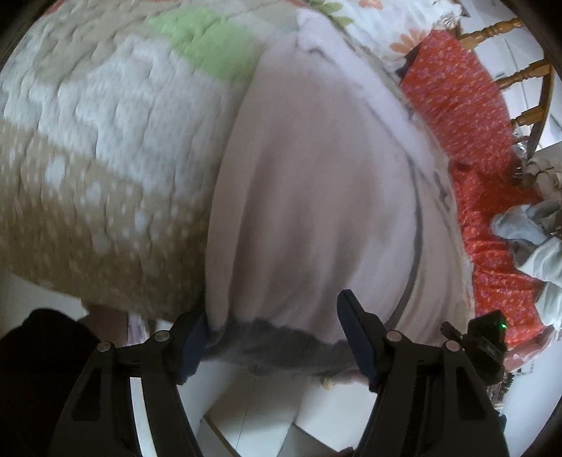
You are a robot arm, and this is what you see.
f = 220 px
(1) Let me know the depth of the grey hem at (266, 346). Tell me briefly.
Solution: From the lens, the grey hem at (266, 346) is about 125 millimetres away.
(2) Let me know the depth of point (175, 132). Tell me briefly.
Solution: From the lens, point (175, 132) is about 83 millimetres away.
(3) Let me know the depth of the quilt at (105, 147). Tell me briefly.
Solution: From the lens, the quilt at (105, 147) is about 65 millimetres away.
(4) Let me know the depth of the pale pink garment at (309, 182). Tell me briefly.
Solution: From the lens, the pale pink garment at (309, 182) is about 127 millimetres away.
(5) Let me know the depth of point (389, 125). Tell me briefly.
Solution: From the lens, point (389, 125) is about 239 millimetres away.
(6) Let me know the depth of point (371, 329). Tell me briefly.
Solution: From the lens, point (371, 329) is about 79 millimetres away.
